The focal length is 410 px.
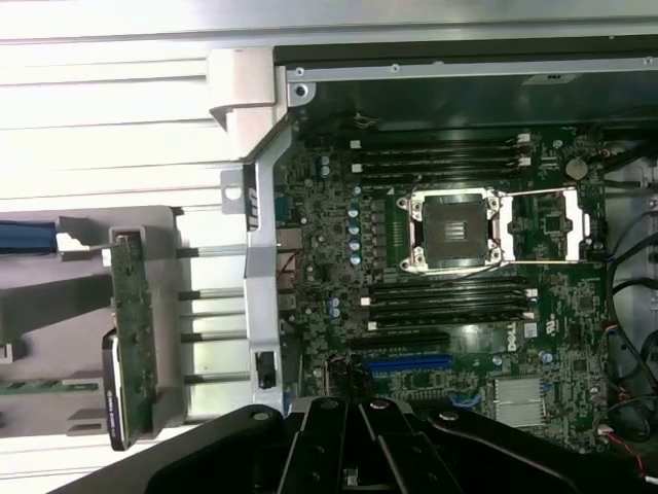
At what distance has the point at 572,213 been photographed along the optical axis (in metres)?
0.320

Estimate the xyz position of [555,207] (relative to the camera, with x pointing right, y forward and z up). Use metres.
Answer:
(0.207, 0.365, 0.040)

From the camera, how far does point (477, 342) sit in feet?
1.207

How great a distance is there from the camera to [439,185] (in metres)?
0.361

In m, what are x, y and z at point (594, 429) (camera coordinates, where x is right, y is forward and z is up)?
(0.250, 0.374, -0.166)

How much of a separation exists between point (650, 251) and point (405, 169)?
25.2 centimetres

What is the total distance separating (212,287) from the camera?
379mm

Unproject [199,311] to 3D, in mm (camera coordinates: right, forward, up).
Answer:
(-120, 380, -56)

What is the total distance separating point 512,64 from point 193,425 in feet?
1.267

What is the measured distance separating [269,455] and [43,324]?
255 millimetres

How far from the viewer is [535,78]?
23.1cm

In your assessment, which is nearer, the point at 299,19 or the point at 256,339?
the point at 256,339

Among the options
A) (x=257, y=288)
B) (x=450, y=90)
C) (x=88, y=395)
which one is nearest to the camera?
(x=257, y=288)

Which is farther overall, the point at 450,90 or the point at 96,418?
the point at 96,418

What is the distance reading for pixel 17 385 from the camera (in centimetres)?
35.4

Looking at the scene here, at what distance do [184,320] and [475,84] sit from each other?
310 mm

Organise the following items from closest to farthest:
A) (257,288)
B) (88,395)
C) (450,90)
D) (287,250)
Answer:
(257,288) < (450,90) < (287,250) < (88,395)

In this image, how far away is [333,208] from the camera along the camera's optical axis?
1.182ft

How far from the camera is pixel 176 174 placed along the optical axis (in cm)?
37.4

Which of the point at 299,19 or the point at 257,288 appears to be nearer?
the point at 257,288

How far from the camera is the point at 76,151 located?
0.371m

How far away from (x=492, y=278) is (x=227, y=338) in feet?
0.822
